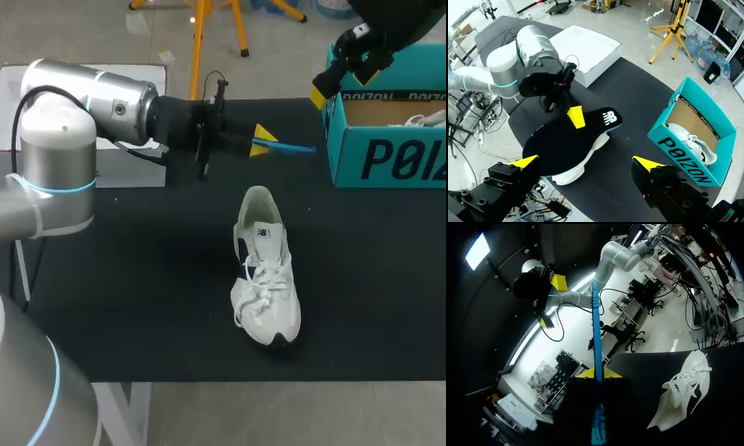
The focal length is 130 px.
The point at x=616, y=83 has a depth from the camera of 616 mm.
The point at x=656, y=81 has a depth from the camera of 613 mm.
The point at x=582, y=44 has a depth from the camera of 741 mm.
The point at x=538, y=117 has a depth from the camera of 563 mm.
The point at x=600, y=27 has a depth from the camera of 2138 mm.
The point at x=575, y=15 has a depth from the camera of 2475 mm.
